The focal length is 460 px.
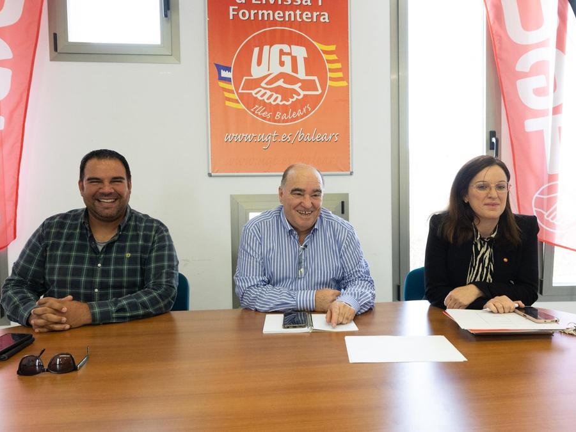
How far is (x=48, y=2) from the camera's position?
291 cm

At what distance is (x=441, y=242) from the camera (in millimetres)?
2120

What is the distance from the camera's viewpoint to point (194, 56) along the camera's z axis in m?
2.95

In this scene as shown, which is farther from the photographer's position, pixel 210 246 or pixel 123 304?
pixel 210 246

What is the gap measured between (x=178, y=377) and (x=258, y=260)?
0.99 meters

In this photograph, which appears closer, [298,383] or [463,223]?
[298,383]

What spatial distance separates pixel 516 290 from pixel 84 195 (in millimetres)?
1992

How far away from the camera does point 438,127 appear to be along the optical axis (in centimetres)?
317

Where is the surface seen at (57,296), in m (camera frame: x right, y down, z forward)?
(-1.02, 0.36, 2.11)

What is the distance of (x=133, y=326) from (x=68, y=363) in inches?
17.8

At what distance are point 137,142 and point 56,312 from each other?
4.97 feet

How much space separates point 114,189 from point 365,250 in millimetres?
1643

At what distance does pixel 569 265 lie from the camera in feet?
10.6

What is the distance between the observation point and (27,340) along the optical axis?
1.54 m

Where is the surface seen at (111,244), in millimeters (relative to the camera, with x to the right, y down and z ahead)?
(-793, 127, 2138)

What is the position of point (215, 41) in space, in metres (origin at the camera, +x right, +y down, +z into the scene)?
(-0.45, -1.09, 2.93)

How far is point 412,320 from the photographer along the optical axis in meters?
1.69

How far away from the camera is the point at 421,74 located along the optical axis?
3.12 meters

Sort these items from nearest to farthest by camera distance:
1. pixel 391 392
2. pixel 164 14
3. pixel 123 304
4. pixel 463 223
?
pixel 391 392
pixel 123 304
pixel 463 223
pixel 164 14

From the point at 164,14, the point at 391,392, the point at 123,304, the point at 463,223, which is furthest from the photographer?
the point at 164,14

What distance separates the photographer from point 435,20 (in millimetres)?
3118

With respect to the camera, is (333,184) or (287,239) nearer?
(287,239)

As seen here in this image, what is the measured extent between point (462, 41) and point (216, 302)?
8.01ft
